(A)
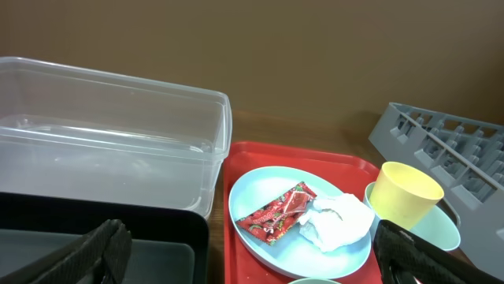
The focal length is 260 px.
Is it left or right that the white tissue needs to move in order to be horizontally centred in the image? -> left
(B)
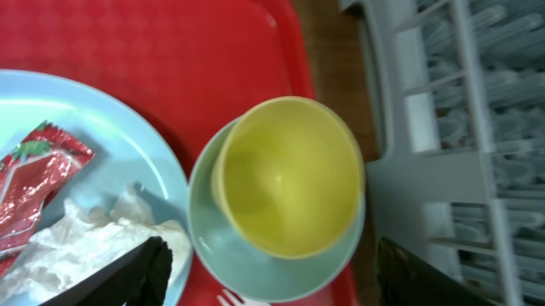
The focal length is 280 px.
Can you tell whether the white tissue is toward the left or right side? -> left
